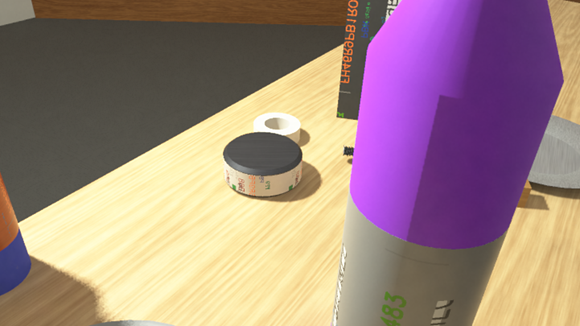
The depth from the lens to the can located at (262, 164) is 0.504 metres.
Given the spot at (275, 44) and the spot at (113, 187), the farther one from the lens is the spot at (275, 44).
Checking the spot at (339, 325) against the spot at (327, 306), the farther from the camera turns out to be the spot at (327, 306).
